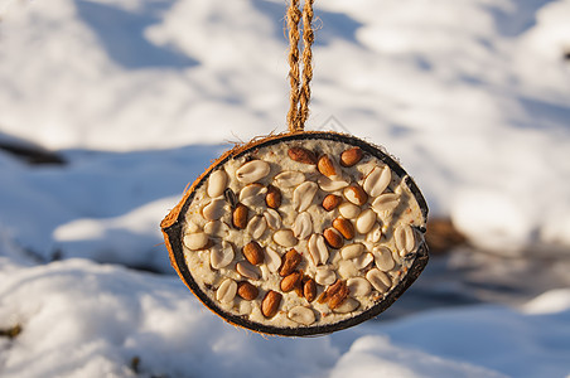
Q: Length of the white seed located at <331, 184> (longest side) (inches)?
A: 0.5 inches
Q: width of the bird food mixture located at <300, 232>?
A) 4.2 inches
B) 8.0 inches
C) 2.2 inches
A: A
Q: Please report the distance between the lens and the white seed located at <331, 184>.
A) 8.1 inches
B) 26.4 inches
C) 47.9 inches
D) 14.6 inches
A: D
